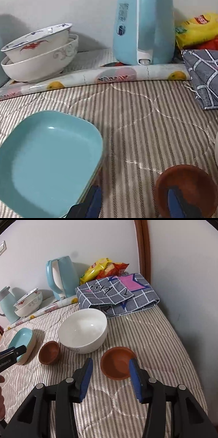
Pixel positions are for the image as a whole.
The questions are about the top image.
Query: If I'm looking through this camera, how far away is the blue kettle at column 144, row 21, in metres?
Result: 0.261 metres
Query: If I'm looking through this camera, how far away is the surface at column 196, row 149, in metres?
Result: 0.220 metres
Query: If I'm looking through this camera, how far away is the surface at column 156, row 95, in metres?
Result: 0.314 metres
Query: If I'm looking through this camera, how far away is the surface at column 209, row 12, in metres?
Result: 0.410 metres
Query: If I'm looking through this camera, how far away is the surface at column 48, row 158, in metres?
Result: 0.222 metres
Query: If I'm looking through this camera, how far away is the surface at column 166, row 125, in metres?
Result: 0.259 metres
